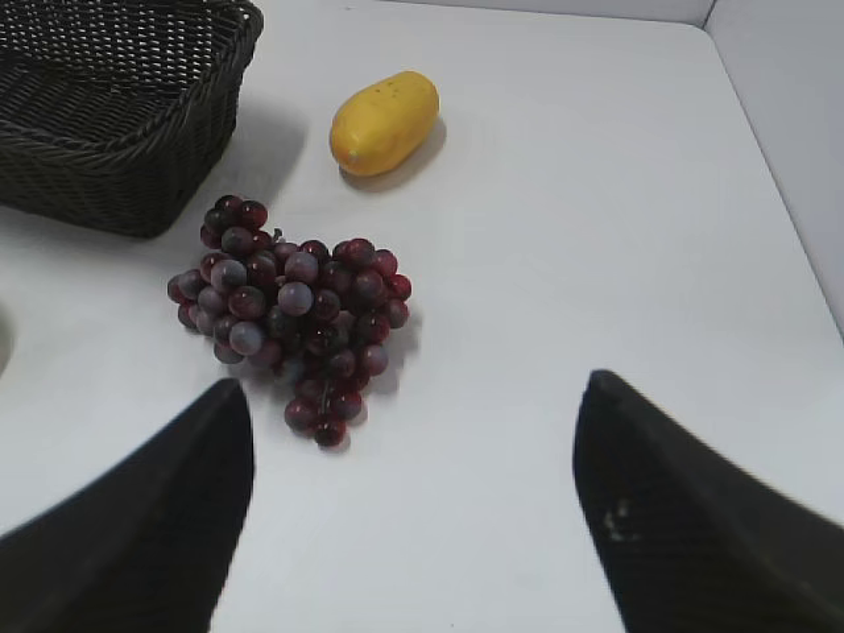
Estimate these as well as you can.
Find the true width of the orange-yellow fruit at 383,123. Give it in cm.

approx. 6 centimeters

Give the depth of the orange-yellow fruit at 383,123 relative to the camera. Give it in cm.

approx. 47 centimeters

